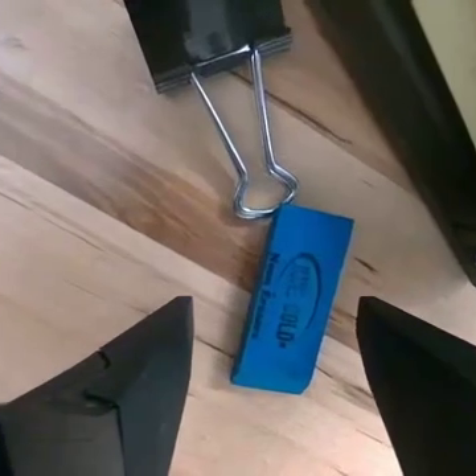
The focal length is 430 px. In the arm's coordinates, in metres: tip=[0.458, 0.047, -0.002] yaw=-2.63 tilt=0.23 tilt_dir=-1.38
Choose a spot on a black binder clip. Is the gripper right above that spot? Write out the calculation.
Black binder clip: at (208, 33)
Where the gripper would land: (284, 312)
Gap right in the picture ≈ -0.019 m
Gap up in the picture ≈ 0.064 m
Picture right, in the arm's axes = (cos(yaw), sin(yaw)) = (cos(-2.63), sin(-2.63)) = (-0.872, -0.490)
Picture up, in the arm's axes = (-sin(yaw), cos(yaw)) = (0.490, -0.872)
Move = gap right × picture right + gap up × picture up = -0.019 × (-0.872, -0.490) + 0.064 × (0.490, -0.872) = (0.048, -0.046) m
Target = tip + move = (0.458, 0.047) + (0.048, -0.046) = (0.506, 0.001) m
Length of the move = √(0.048² + (-0.046)²) = 0.066 m
Lined up (within 0.02 m)? 0.066 ≥ 0.02, so no
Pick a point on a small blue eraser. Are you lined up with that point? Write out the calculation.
Small blue eraser: at (290, 298)
Where the gripper would land: (284, 312)
Gap right in the picture ≈ 0.000 m
Gap up in the picture ≈ 0.004 m
Picture right, in the arm's axes = (cos(yaw), sin(yaw)) = (cos(-2.63), sin(-2.63)) = (-0.872, -0.490)
Picture up, in the arm's axes = (-sin(yaw), cos(yaw)) = (0.490, -0.872)
Move = gap right × picture right + gap up × picture up = 0.000 × (-0.872, -0.490) + 0.004 × (0.490, -0.872) = (0.002, -0.003) m
Target = tip + move = (0.458, 0.047) + (0.002, -0.003) = (0.460, 0.044) m
Length of the move = √(0.002² + (-0.003)²) = 0.004 m
Lined up (within 0.02 m)? 0.004 < 0.02, so yes
